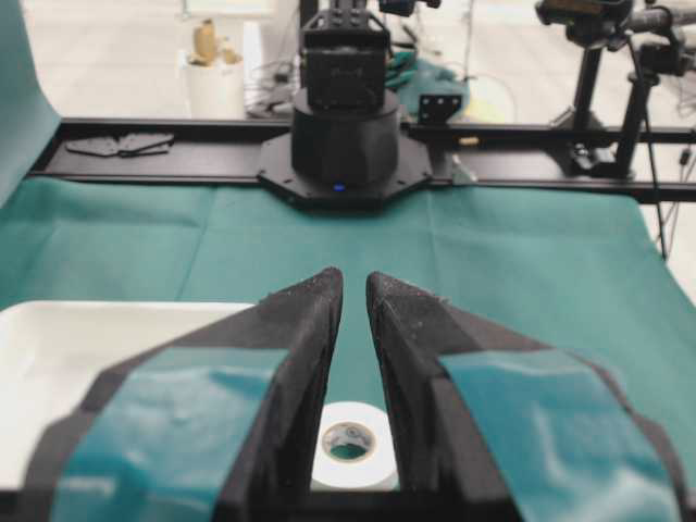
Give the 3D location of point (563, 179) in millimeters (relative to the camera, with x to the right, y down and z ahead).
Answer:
(278, -94, 853)

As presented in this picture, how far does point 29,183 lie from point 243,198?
24.5cm

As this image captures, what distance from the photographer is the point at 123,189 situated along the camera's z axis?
2.652ft

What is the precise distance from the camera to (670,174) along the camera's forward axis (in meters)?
0.920

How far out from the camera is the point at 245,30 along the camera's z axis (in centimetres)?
375.0

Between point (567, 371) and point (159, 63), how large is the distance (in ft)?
11.481

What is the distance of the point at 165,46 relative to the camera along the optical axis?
3575 millimetres

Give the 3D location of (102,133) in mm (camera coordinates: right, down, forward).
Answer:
(-323, -168, 947)

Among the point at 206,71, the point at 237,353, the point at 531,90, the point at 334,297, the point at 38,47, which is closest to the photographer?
the point at 237,353

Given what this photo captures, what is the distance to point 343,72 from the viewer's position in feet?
2.468

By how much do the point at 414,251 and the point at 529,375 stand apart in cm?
62.3

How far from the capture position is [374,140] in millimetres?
776

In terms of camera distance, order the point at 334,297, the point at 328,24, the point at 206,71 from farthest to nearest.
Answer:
1. the point at 206,71
2. the point at 328,24
3. the point at 334,297

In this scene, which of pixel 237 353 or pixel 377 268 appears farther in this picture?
pixel 377 268

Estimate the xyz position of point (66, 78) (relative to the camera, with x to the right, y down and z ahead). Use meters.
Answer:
(-1.229, -0.802, 3.122)

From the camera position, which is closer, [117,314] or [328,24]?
[117,314]

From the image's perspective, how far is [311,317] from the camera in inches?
4.88

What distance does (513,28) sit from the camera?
161.30 inches

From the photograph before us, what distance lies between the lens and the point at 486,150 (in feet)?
3.046

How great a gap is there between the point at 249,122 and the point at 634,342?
1.922 ft

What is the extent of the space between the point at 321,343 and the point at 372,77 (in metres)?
0.660

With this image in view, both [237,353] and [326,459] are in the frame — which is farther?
[326,459]

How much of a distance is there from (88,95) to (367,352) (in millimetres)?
2722
